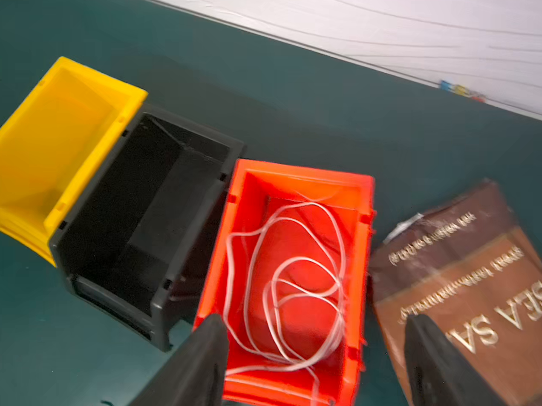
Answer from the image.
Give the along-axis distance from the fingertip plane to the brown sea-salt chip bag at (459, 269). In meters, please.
The brown sea-salt chip bag at (459, 269) is 0.14 meters ahead.

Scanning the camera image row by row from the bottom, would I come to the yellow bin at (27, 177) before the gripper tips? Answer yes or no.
No.

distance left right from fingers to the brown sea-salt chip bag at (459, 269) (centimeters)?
Estimate: 13 centimeters to the right.

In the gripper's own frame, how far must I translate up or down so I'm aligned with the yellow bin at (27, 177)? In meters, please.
In the tool frame, the vertical correction needed to align with the yellow bin at (27, 177) is 0.06 meters down.

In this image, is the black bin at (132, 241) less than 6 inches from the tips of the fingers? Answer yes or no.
No

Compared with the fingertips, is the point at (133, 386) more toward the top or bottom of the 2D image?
The point at (133, 386) is closer to the bottom edge than the fingertips.

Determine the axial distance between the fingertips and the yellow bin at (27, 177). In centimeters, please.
About 21 centimeters.

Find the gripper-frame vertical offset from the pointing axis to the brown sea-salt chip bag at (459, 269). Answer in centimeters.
In the tool frame, the vertical correction needed to align with the brown sea-salt chip bag at (459, 269) is 11 centimeters down.

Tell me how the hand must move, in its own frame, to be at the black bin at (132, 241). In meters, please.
Using the gripper's own axes, the move from the fingertips to the black bin at (132, 241) is 0.20 meters to the left, 0.12 meters down and 0.19 meters forward.

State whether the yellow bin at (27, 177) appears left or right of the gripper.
I'd say left.

